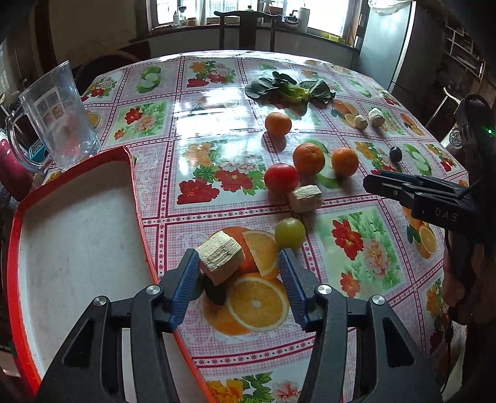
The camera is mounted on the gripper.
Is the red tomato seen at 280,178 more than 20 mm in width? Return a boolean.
true
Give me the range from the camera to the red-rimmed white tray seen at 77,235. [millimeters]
146 mm
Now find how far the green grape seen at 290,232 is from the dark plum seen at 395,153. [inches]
10.3 in
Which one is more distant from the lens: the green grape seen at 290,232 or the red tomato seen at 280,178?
the red tomato
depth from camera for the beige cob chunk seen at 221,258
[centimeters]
12.3 cm
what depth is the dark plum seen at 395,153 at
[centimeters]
23.0 cm
